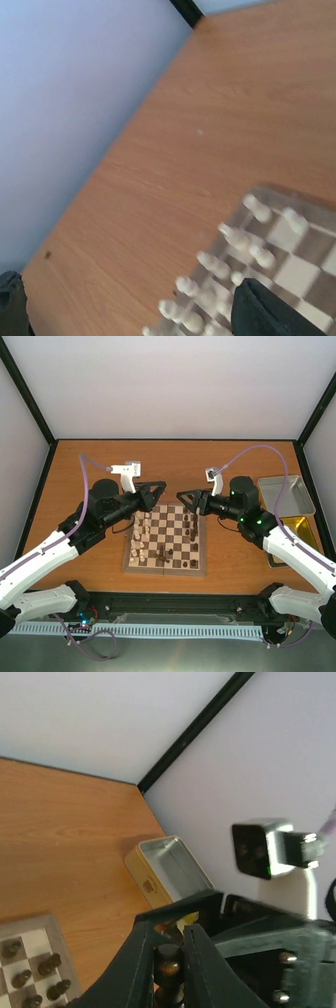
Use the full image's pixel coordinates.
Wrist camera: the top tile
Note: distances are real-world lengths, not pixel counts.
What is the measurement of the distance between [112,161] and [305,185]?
0.394 m

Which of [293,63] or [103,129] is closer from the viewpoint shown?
[293,63]

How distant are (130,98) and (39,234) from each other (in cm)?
36.6

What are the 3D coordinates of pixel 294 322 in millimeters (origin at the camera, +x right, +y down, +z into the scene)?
(24, 30, 69)

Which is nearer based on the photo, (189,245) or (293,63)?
(189,245)

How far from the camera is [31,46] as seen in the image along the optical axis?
651 millimetres

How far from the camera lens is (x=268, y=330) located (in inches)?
2.85

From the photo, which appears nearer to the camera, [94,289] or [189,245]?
[189,245]

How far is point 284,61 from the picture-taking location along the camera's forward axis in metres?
0.531

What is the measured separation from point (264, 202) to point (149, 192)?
0.720 ft

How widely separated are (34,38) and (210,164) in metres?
0.429

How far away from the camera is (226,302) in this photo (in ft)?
1.125

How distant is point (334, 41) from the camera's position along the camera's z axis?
0.491 m

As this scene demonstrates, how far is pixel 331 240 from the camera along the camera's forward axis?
31.8 cm

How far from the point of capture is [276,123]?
47.2cm

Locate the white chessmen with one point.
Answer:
(238,276)

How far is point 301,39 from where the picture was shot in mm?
535

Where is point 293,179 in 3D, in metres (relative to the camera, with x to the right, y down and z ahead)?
(0.139, 0.013, 0.408)
